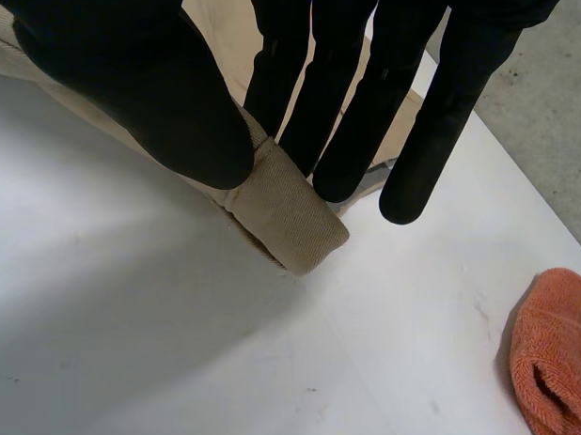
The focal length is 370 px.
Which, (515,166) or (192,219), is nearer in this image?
(192,219)

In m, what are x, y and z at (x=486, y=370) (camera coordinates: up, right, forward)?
(-0.115, 0.147, 0.279)

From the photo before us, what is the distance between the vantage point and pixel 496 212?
1.457 feet

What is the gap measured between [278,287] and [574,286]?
327 millimetres

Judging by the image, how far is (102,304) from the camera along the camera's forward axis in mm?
158

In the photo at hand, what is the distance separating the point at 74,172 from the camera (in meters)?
0.179

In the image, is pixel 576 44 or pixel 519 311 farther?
pixel 576 44

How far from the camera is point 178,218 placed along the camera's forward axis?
19.8 centimetres

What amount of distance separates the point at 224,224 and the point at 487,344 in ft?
0.768

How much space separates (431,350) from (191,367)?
171 millimetres

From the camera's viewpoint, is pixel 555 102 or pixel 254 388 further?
pixel 555 102

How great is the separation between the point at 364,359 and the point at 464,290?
0.470ft

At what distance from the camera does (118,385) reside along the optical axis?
0.147 m

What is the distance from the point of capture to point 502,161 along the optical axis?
22.36 inches

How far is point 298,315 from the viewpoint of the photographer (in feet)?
0.690

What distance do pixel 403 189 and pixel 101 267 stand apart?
133mm

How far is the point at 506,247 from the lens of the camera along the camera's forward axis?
0.408m

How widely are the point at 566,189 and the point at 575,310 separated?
316 millimetres

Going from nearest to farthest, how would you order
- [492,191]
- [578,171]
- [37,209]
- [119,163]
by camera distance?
[37,209] < [119,163] < [492,191] < [578,171]

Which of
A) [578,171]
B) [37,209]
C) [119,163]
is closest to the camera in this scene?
[37,209]

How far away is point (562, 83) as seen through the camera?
0.541 meters

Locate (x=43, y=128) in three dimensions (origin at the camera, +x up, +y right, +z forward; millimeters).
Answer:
(44, -122, 180)

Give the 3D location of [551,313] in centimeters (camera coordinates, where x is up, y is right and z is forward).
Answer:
(-8.2, 22.2, 31.5)
